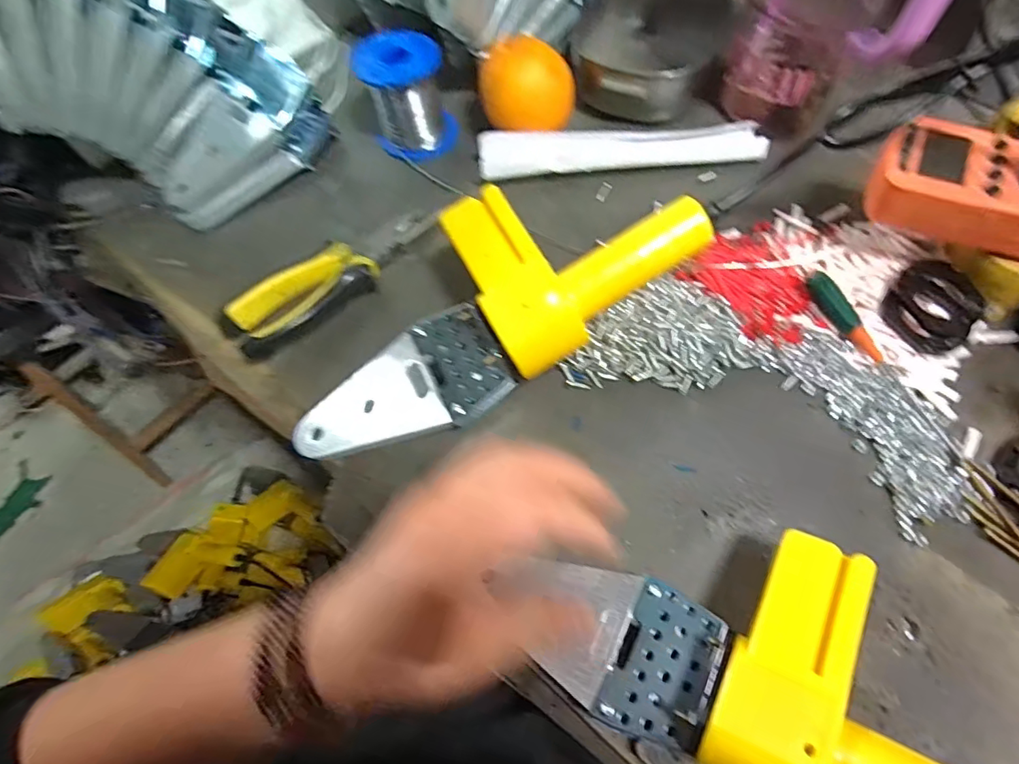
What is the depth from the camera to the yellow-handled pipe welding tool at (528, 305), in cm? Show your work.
Opposite edges: (359, 451), (677, 199)
Actual size parallel to the image plane ≈ 25.5 cm
Size in pixels = √((677 - 359)² + (451 - 199)²) = 406 px
Focal length ≈ 510 px
Distance from the camera = focal length × actual size / size in pixels = 510 × 25.5 / 406 = 32.0 cm
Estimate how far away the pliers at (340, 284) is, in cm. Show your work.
Opposite edges: (234, 342), (438, 210)
Actual size parallel to the image plane ≈ 17.3 cm
Size in pixels = √((438 - 234)² + (342 - 210)²) = 243 px
Distance from the camera = focal length × actual size / size in pixels = 510 × 17.3 / 243 = 36.3 cm
